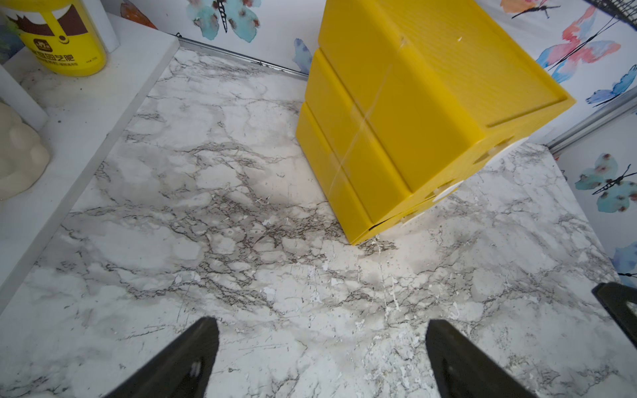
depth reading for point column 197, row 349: 8.5 centimeters
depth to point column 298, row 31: 43.9 centimeters
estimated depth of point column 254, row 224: 31.2 centimeters
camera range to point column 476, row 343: 32.7 centimeters
